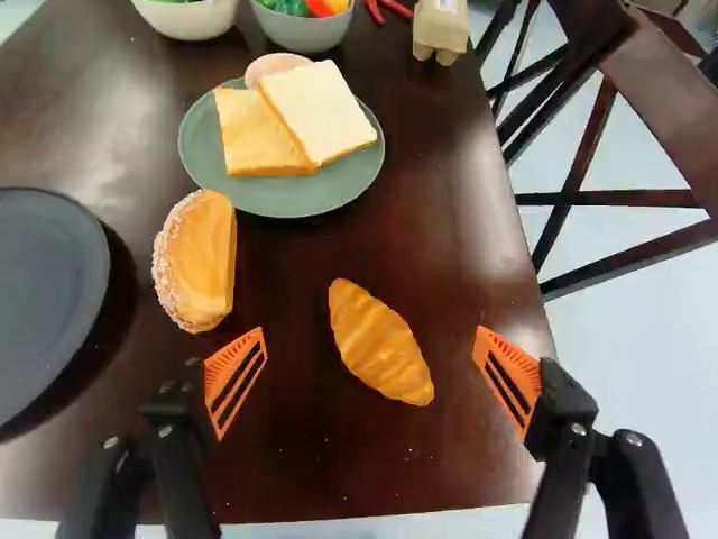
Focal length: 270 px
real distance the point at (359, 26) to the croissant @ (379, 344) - 0.591 m
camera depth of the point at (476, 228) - 0.354 m
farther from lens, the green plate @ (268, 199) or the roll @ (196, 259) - the green plate
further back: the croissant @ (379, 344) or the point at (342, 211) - the point at (342, 211)
